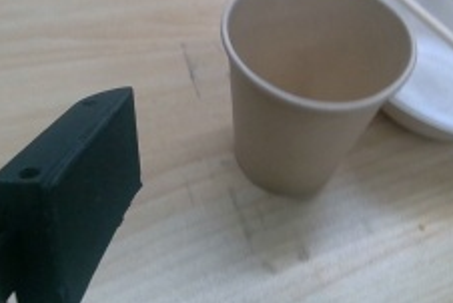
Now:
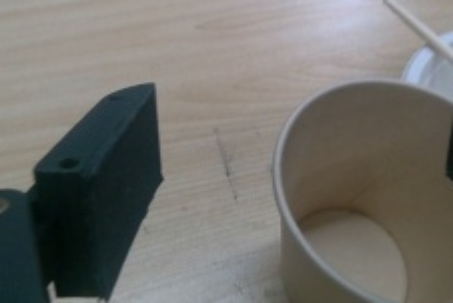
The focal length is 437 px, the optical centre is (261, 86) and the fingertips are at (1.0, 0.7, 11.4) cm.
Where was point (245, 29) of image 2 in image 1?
out of view
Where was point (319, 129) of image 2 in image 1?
[261, 15]
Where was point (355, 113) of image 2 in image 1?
[292, 3]
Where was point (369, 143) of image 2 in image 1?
[306, 34]
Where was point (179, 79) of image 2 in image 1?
[151, 5]
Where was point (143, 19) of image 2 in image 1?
out of view
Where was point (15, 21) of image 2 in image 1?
out of view
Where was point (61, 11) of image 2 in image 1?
out of view
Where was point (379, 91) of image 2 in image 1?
out of view
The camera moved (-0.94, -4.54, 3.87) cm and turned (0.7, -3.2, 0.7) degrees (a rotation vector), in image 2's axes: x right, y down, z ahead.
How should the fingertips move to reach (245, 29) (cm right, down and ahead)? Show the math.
Same point in image 1: out of view, so can't triangulate
Depth by eye: about 28.9 cm
Right of the camera = (x - centre x) * depth / focal length = (245 - 261) * 28.9 / 437 = -1.1 cm
Down from the camera = (y - centre y) * depth / focal length = (29 - 86) * 28.9 / 437 = -3.8 cm
From the fingertips = (right, down, depth) - fingertips = (-1.1, -3.8, 28.9) - (1.0, 0.7, 11.4) = (-2.1, -4.5, 17.5) cm
Between the fingers? no
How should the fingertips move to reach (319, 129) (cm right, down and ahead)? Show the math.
Same point in image 1: (261, 15)
Lens distortion: small
Without the rotation = (261, 15) rotated by (-0.7, 3.2, -0.7) degrees = (285, 20)
Parallax in y = 20 - 129 = -109 px
Pixels from centre = 20 - 86 = -66 px
Depth = (focal length * move down - pixels from centre * move ahead) / parallax = (437 * (-4.54) - (-66) * 3.87) / (-109) = (-1983.98 - (-255.42)) / (-109) = -1728.56 / (-109) = 15.9 cm
Right of the camera = (x - centre x) * depth / focal length = (319 - 261) * 15.9 / 437 = 2.1 cm
Down from the camera = (y - centre y) * depth / focal length = (129 - 86) * 15.9 / 437 = 1.6 cm
From the fingertips = (right, down, depth) - fingertips = (2.1, 1.6, 15.9) - (1.0, 0.7, 11.4) = (1.1, 0.9, 4.5) cm
Between the fingers? no
